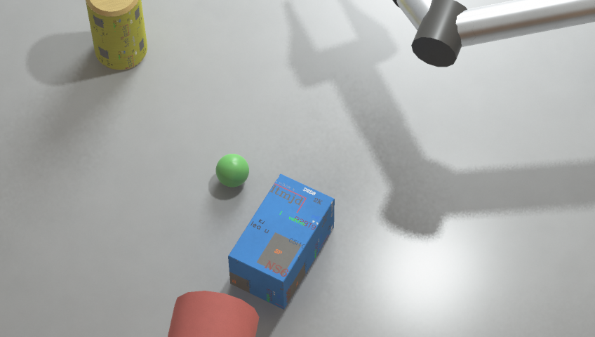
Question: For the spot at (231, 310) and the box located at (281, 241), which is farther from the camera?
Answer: the box located at (281, 241)

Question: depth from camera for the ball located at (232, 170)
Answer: 2.15m

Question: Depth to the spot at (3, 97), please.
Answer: 2.25m

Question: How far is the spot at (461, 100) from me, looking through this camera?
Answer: 2.24m

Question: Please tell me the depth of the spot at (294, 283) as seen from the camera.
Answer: 2.09m

